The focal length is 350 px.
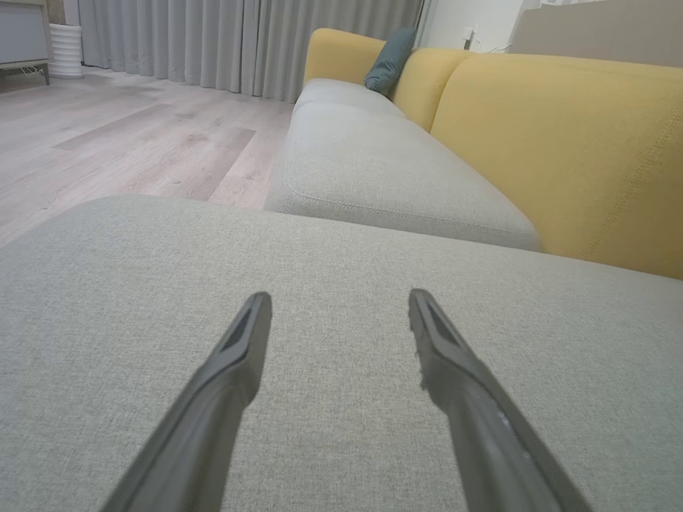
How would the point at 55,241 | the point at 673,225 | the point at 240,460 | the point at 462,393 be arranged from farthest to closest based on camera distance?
the point at 673,225 > the point at 55,241 > the point at 240,460 > the point at 462,393

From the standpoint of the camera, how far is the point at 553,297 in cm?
37.8

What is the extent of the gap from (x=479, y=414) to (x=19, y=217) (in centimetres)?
135.7

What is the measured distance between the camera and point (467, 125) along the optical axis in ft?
4.130

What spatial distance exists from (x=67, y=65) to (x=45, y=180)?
2.225 meters

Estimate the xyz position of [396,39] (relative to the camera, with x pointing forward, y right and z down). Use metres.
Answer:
(2.298, 0.359, -1.412)

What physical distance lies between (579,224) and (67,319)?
2.671ft

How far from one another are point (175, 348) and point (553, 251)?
2.529ft

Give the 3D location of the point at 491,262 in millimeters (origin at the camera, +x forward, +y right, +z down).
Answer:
(437, 189, 8)

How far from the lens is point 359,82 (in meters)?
2.626

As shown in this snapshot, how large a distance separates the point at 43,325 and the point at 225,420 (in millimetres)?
251

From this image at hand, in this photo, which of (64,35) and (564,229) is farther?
(64,35)

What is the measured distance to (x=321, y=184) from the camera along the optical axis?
663mm

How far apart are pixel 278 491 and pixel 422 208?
0.572 meters

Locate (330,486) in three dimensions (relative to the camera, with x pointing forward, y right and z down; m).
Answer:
(0.179, -0.006, 0.124)

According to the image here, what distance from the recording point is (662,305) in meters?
0.425

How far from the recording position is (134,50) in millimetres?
3258

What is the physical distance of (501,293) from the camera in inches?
14.34

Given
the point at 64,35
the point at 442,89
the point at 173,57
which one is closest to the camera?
the point at 442,89

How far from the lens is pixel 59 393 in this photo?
7.59 inches

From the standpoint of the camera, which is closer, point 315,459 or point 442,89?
point 315,459

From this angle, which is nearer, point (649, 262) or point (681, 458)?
point (681, 458)

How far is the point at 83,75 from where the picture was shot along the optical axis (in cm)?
291.5
